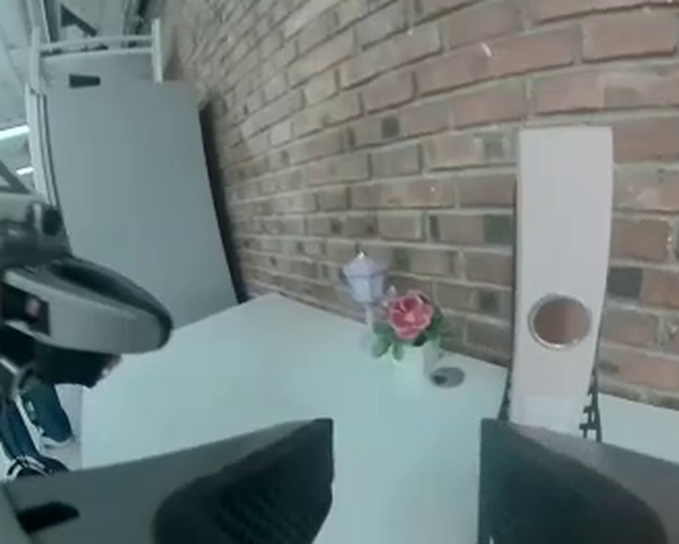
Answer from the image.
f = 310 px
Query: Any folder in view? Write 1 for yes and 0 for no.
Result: 1
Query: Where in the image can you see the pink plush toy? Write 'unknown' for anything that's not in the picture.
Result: unknown
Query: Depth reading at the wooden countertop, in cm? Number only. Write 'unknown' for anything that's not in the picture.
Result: unknown
